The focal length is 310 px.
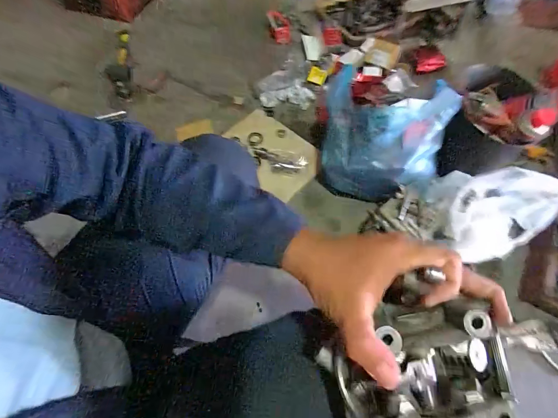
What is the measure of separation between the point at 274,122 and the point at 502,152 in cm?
69.4

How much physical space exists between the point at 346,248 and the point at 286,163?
64.0 cm

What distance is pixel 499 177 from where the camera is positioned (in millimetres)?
650

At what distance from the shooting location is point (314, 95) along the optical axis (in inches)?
40.45

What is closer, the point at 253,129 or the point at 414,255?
the point at 414,255

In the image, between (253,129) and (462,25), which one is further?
(462,25)

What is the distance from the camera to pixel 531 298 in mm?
678

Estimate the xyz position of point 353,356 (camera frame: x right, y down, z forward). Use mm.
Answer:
(50, 97, 204)

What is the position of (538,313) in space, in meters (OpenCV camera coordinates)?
(0.591, 0.236, 0.674)

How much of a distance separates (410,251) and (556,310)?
0.687 metres

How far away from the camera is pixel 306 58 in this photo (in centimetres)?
112.7

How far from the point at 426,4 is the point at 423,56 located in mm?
161

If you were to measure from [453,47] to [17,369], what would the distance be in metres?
1.565

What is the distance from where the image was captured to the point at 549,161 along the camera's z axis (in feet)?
2.680

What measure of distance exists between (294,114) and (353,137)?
36.6 cm

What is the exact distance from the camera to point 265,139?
0.979 meters

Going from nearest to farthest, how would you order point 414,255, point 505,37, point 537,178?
1. point 414,255
2. point 537,178
3. point 505,37

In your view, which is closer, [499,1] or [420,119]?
[420,119]

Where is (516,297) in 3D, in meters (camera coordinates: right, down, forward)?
(0.560, 0.206, 0.700)

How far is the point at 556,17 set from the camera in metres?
1.151

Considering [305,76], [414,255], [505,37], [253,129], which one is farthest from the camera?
[505,37]

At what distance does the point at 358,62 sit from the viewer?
40.78 inches

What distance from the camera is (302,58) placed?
3.679ft
